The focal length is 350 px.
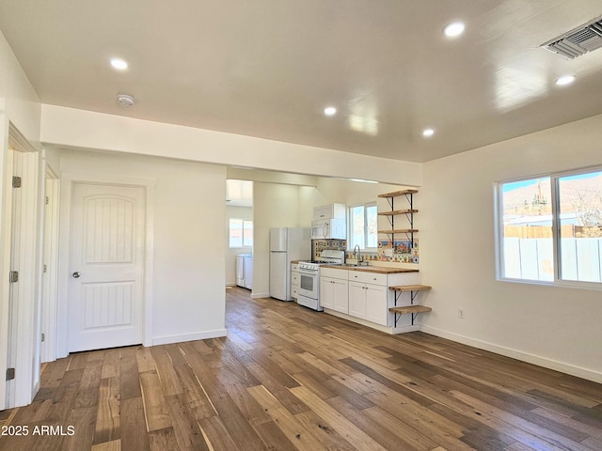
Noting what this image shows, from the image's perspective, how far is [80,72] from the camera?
239 cm

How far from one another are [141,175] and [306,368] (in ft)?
9.89

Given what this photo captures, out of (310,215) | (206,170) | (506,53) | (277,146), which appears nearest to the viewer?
(506,53)

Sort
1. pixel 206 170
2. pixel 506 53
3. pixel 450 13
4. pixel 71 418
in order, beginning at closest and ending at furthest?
pixel 450 13, pixel 506 53, pixel 71 418, pixel 206 170

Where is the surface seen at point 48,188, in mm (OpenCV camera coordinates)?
(-2744, -404, 3795)

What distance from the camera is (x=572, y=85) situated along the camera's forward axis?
8.50 feet

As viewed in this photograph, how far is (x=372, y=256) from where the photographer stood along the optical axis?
20.5 ft

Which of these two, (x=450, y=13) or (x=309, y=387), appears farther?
(x=309, y=387)

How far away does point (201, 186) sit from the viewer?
468 cm

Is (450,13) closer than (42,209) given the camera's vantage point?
Yes

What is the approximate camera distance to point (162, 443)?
2256 mm

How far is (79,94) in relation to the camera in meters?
2.73

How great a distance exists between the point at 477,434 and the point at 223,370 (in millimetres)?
2290

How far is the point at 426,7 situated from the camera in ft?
5.60

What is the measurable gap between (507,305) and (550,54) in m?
2.84

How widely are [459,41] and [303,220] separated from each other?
6.54m

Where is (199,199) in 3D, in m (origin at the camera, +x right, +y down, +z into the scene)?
(-1.35, -0.35, 4.66)

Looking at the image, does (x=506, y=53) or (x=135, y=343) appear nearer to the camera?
(x=506, y=53)

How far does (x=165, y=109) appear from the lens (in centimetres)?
302

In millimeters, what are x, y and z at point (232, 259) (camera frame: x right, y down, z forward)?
(-1947, 980, 9969)

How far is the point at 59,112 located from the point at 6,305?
161cm

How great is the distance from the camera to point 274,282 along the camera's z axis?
787 centimetres

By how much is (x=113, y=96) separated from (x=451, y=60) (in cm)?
251
